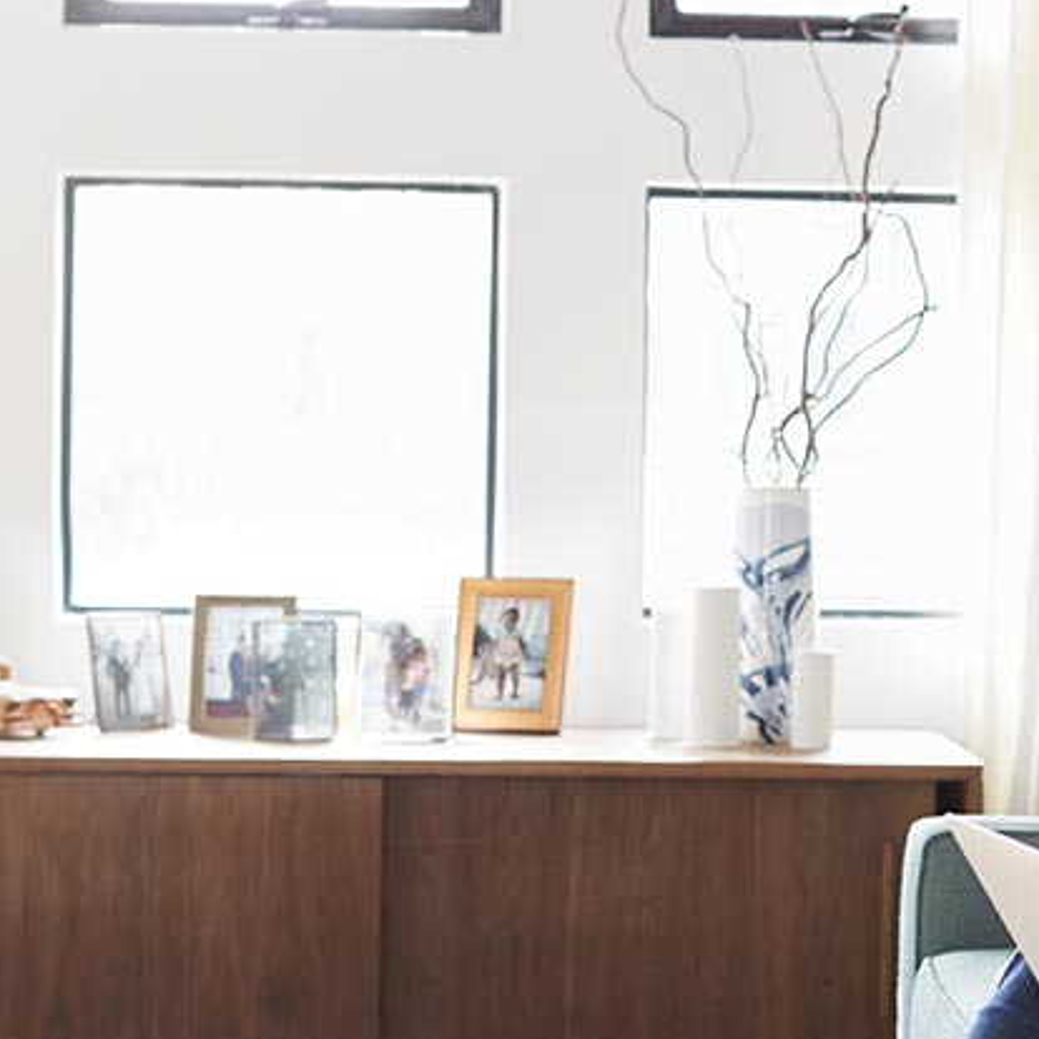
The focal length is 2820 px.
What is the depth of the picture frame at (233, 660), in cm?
374.8
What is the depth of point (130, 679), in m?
3.76
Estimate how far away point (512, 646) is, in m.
3.85
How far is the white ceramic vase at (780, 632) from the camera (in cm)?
375.4
